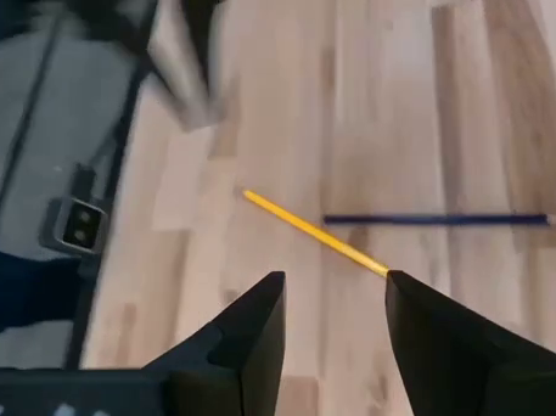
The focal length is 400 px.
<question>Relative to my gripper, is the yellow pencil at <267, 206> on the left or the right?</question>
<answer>left</answer>
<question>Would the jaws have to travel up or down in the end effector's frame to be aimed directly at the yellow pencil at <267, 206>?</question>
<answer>down</answer>
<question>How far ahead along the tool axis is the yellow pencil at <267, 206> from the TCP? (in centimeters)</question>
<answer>23.0 cm</answer>
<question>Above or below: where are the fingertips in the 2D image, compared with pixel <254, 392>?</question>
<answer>above</answer>
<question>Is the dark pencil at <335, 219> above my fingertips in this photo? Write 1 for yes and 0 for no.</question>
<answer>1</answer>
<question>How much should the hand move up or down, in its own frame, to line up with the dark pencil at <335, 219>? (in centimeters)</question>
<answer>down by 5.7 cm</answer>
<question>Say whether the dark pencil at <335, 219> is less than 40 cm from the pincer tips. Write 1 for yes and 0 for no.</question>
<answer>1</answer>
